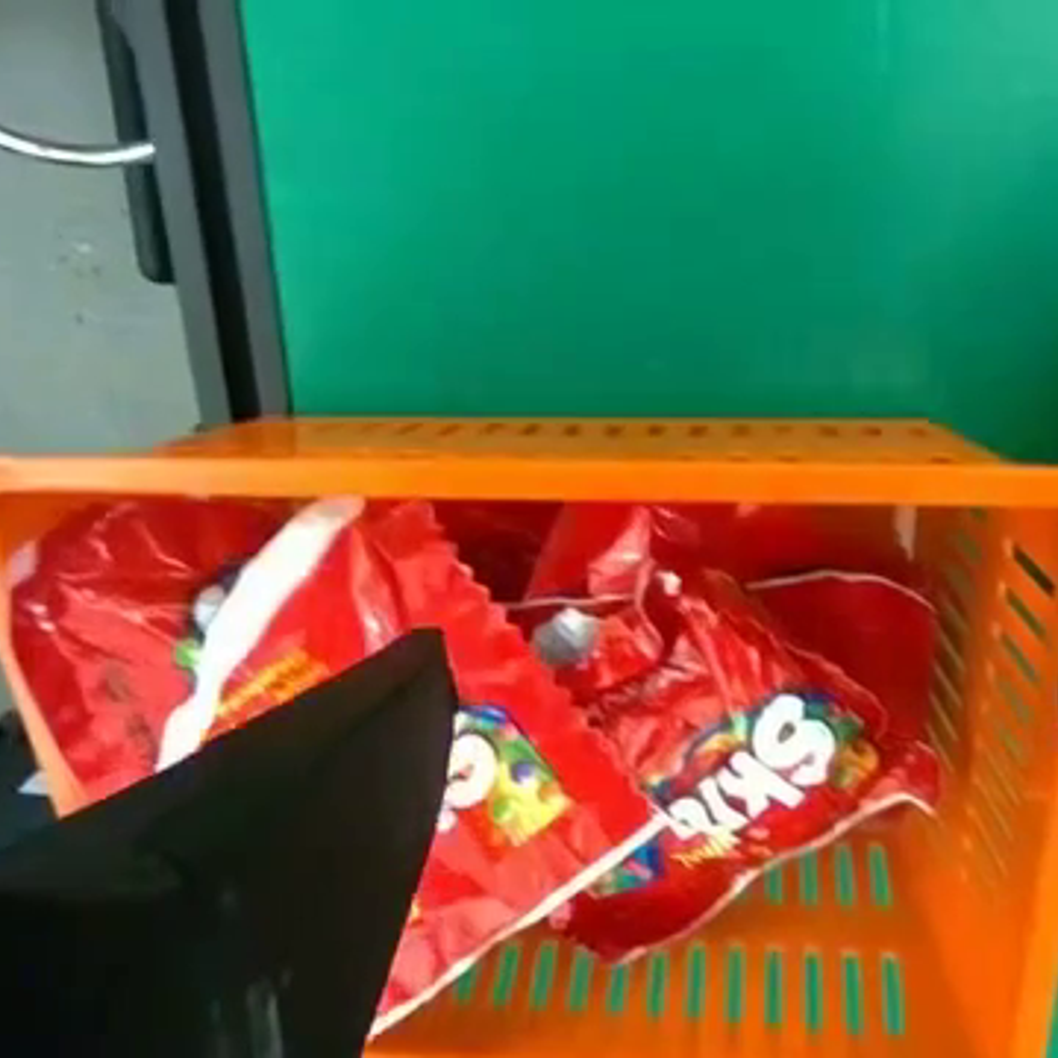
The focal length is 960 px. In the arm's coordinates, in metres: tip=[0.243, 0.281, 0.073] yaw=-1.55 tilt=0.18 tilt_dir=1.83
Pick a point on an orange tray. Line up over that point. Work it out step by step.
Orange tray: pixel (889, 950)
Where the gripper would land: (787, 529)
Offset right in the picture ~ 0.023 m
Offset up in the picture ~ -0.080 m
Picture right, in the arm's axes = (cos(yaw), sin(yaw)) = (cos(-1.55), sin(-1.55)) = (0.021, -1.000)
Picture up, in the arm's axes = (-sin(yaw), cos(yaw)) = (1.000, 0.021)
Move = offset right * picture right + offset up * picture up = 0.023 * (0.021, -1.000) + (-0.080) * (1.000, 0.021) = (-0.080, -0.025) m
Goal = tip + move = (0.243, 0.281) + (-0.080, -0.025) = (0.163, 0.256) m
Length of the move = sqrt((-0.080)**2 + (-0.025)**2) = 0.084 m
Lined up before moving (within 0.02 m)? 0.084 >= 0.02, so no
